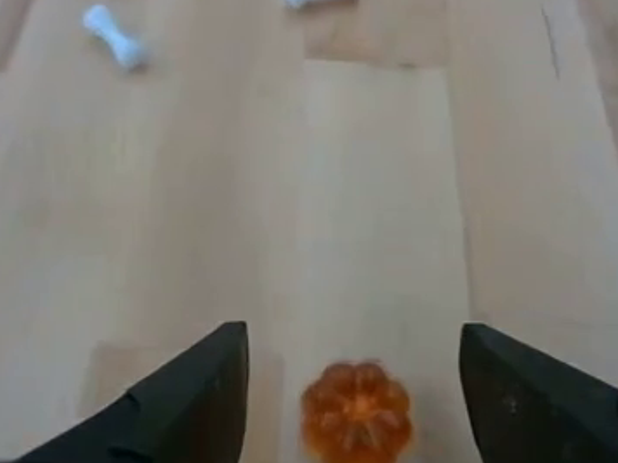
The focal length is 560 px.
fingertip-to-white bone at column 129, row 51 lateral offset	6.3 cm left
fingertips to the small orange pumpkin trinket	1.4 cm
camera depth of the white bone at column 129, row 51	16.7 cm
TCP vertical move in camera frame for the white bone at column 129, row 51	up
